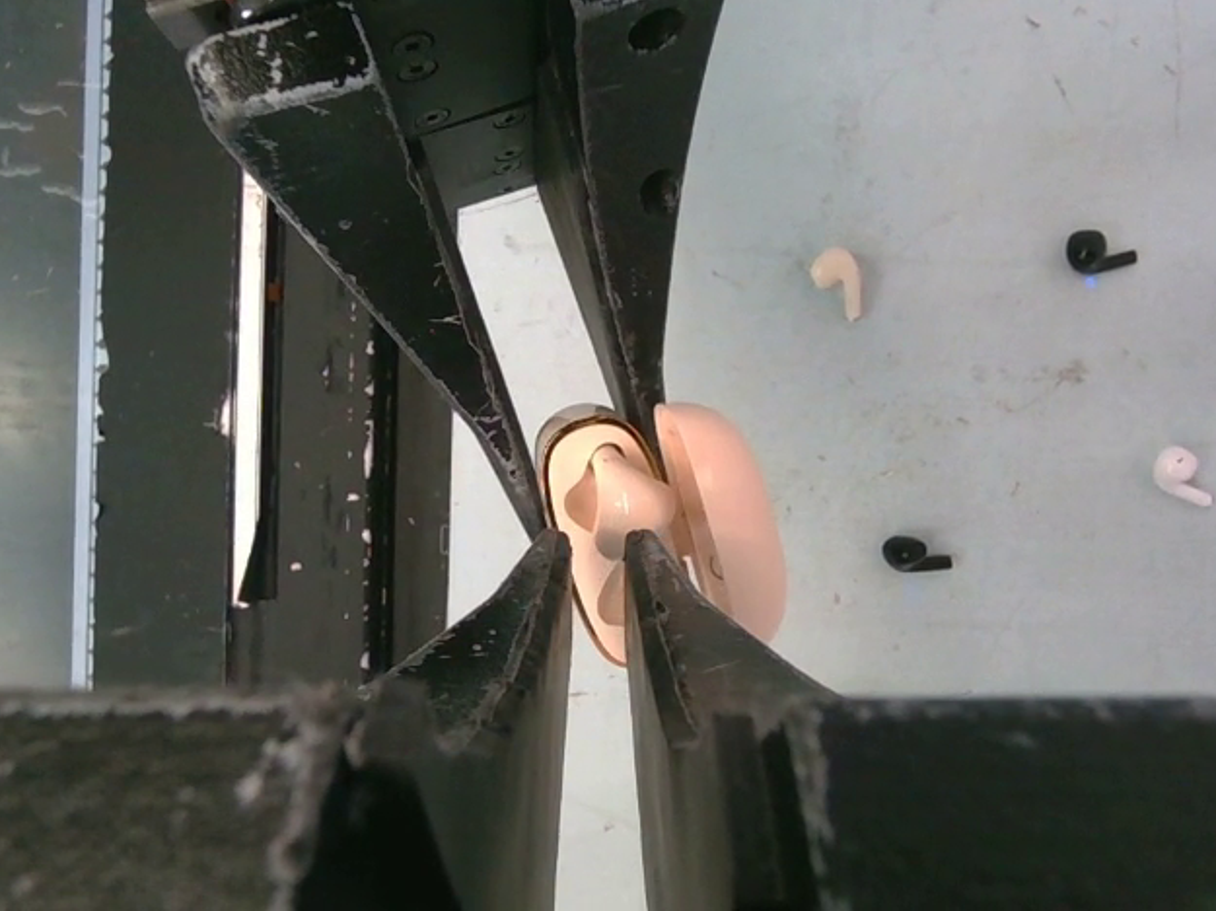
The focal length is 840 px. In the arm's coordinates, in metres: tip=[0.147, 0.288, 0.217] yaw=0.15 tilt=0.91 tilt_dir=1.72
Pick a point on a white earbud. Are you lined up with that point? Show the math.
White earbud: at (1178, 464)
Where the gripper would land, going straight down: (604, 501)
Offset right in the image: about 0.241 m
Offset up in the image: about 0.013 m
Image right, in the arm's axes = (cos(yaw), sin(yaw)) = (cos(0.15), sin(0.15)) = (0.989, 0.149)
Image up, in the arm's axes = (-sin(yaw), cos(yaw)) = (-0.149, 0.989)
Move = offset right * image right + offset up * image up = 0.241 * (0.989, 0.149) + 0.013 * (-0.149, 0.989) = (0.236, 0.049) m
Target = tip + move = (0.147, 0.288) + (0.236, 0.049) = (0.383, 0.337) m
Distance to move = sqrt(0.236^2 + 0.049^2) = 0.241 m
Lined up (within 0.02 m)? 0.241 >= 0.02, so no
